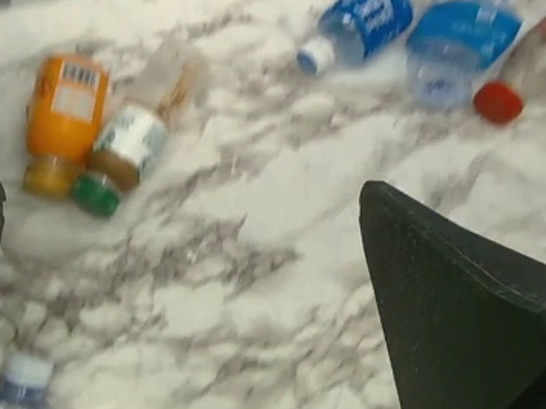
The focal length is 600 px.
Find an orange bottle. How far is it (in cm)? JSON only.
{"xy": [71, 81], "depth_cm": 50.8}
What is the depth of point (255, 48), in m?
0.60
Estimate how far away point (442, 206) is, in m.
0.52
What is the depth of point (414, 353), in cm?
11.1
